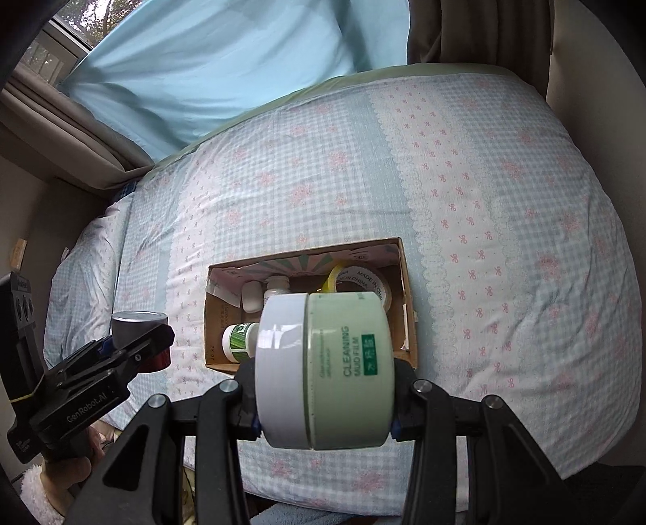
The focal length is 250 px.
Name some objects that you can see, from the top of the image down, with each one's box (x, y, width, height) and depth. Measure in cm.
cardboard box: [204, 238, 214, 136], 39.7 cm
yellow tape roll: [319, 264, 73, 48], 36.8 cm
white plastic bottle: [264, 275, 26, 29], 40.8 cm
white plastic bottle: [241, 281, 23, 32], 44.2 cm
white plastic bottle: [222, 323, 37, 40], 36.8 cm

